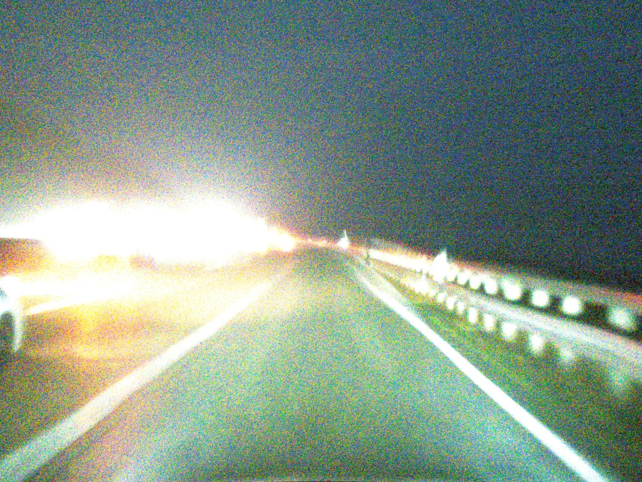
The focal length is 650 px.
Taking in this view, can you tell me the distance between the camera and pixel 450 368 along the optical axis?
8074 millimetres

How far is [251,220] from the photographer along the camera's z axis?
256 feet

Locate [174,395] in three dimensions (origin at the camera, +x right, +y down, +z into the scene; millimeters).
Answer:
(-1415, 1418, 6245)

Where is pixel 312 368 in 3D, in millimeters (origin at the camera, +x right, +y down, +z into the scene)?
(-104, 1451, 7738)

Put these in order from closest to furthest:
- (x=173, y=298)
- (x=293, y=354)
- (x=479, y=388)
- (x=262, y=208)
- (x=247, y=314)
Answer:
(x=479, y=388) < (x=293, y=354) < (x=247, y=314) < (x=173, y=298) < (x=262, y=208)

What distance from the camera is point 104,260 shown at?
2429 centimetres

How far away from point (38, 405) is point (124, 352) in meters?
2.61

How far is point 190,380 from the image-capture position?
699cm

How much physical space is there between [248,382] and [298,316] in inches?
243

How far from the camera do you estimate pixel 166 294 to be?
1731 centimetres

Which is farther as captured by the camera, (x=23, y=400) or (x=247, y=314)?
(x=247, y=314)

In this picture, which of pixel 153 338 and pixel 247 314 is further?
pixel 247 314

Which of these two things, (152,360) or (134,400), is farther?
(152,360)

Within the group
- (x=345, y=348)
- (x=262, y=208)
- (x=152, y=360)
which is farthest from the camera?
(x=262, y=208)

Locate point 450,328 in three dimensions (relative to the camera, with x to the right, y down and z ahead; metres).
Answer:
(2.41, 1.56, 12.16)

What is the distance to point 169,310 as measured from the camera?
13341 mm

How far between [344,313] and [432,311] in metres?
2.34

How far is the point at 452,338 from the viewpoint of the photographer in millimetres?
10531

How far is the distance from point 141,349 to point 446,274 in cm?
942

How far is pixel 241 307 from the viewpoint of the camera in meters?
14.3

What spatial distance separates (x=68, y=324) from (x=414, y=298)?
9.93 meters

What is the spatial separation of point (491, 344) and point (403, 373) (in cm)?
323

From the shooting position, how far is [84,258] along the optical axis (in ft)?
79.9
